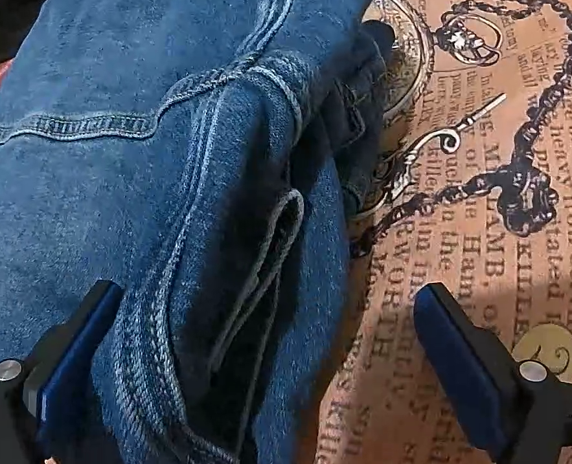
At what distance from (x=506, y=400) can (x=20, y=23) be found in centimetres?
46.2

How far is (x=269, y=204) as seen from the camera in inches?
4.32

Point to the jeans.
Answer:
(163, 144)

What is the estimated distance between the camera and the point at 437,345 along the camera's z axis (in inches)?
3.80

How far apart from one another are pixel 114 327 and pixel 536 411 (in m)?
0.096

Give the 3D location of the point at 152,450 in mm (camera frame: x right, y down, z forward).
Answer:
(-31, 53, 82)

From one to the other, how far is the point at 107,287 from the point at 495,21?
0.227 meters

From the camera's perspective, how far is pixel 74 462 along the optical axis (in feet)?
0.265

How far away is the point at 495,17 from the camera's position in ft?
0.598

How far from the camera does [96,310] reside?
0.295 ft

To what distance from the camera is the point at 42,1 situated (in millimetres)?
287

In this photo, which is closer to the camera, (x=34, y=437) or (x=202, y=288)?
(x=34, y=437)

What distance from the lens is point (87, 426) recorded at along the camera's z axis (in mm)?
82

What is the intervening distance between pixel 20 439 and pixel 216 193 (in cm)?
7.3

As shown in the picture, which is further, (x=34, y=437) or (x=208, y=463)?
(x=208, y=463)

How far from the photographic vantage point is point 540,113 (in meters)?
0.132

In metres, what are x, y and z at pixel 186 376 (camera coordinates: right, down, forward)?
(-0.023, 0.036, 0.090)
